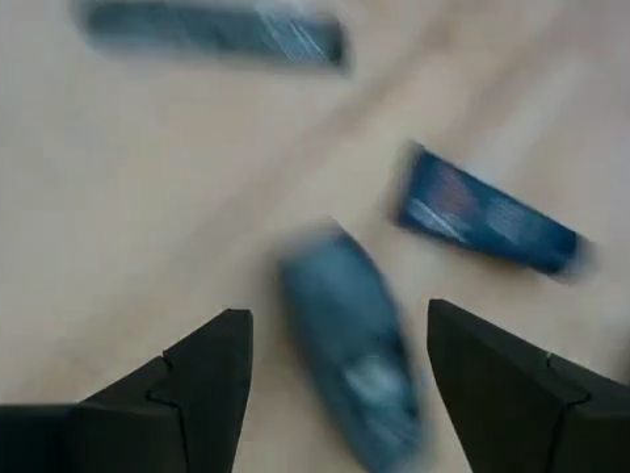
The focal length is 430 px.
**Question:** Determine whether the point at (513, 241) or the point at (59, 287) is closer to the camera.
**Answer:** Should be the point at (59, 287).

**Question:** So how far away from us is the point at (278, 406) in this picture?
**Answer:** The point at (278, 406) sits about 17.7 cm away.

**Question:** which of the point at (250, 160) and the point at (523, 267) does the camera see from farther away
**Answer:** The point at (523, 267) is further away.

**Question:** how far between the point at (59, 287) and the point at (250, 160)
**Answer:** About 9.2 cm.

